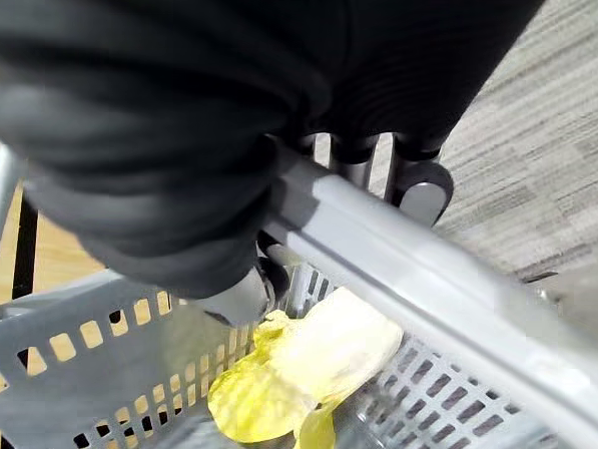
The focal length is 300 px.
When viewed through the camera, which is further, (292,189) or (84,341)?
(84,341)

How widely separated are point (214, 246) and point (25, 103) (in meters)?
0.039

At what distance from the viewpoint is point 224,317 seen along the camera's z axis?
9.8 centimetres

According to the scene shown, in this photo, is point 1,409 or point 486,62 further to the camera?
point 1,409

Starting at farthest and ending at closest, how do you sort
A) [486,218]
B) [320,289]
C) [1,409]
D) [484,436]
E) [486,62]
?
[486,218] → [320,289] → [484,436] → [1,409] → [486,62]

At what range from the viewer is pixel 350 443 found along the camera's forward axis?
0.906 feet

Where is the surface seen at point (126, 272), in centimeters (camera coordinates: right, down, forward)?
(-4.1, 1.1, 7.0)

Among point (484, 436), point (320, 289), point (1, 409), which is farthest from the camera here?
point (320, 289)

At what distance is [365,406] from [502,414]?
0.123 m

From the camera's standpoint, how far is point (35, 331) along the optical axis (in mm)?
143

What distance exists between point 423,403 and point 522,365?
0.227 metres

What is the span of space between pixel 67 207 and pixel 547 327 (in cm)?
9.7

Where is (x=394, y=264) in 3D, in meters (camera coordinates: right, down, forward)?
(0.021, 0.009, 0.068)

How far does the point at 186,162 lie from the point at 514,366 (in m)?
0.075

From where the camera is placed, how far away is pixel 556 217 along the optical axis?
1.815 feet

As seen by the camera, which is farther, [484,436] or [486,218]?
[486,218]

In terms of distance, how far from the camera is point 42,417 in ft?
0.530

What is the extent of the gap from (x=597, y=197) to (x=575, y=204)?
0.033 m

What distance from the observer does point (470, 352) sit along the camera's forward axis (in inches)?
2.54

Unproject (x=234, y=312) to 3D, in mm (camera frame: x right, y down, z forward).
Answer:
(-21, 28, 96)

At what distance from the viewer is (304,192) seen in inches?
2.89

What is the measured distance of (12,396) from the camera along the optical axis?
0.480 ft

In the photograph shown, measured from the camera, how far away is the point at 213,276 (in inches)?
2.97
